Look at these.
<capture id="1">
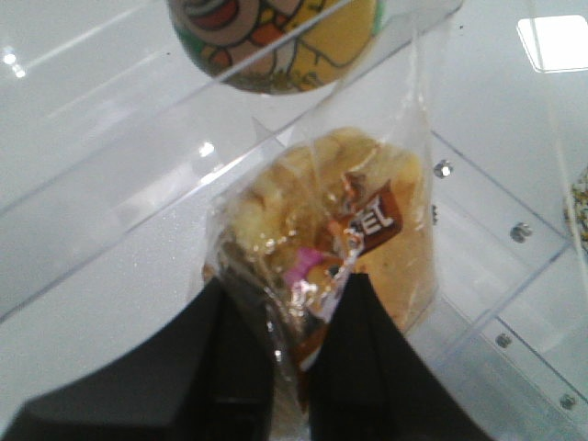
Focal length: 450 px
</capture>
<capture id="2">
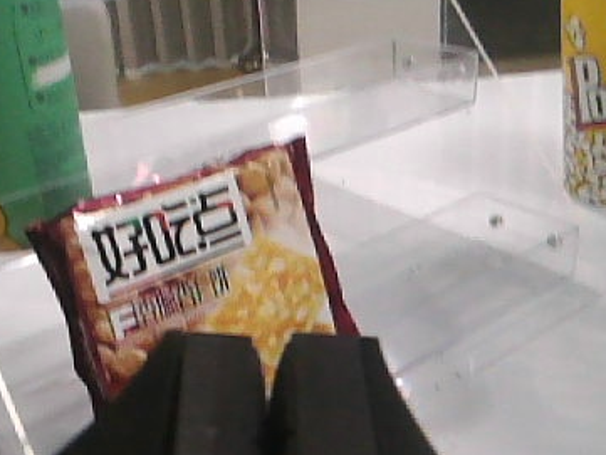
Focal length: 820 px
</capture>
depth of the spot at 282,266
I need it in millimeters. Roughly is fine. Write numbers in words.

Three hundred ninety-four millimetres.

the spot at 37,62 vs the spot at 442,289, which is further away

The spot at 442,289.

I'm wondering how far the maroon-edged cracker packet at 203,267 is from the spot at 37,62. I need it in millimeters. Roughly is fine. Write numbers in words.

One hundred fourteen millimetres.

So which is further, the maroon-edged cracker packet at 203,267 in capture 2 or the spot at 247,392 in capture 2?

The maroon-edged cracker packet at 203,267 in capture 2.

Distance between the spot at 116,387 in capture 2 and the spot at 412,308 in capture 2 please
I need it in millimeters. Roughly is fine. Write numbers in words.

Two hundred eleven millimetres.

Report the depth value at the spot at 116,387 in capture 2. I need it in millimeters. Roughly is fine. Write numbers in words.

Three hundred forty-seven millimetres.

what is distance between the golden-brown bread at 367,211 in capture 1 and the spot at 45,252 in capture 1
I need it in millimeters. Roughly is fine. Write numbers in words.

Two hundred ninety-two millimetres.

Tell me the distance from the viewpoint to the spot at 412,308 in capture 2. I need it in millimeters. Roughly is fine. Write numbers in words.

Five hundred millimetres.

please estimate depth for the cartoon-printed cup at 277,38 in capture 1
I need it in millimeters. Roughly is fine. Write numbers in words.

One hundred forty-three millimetres.

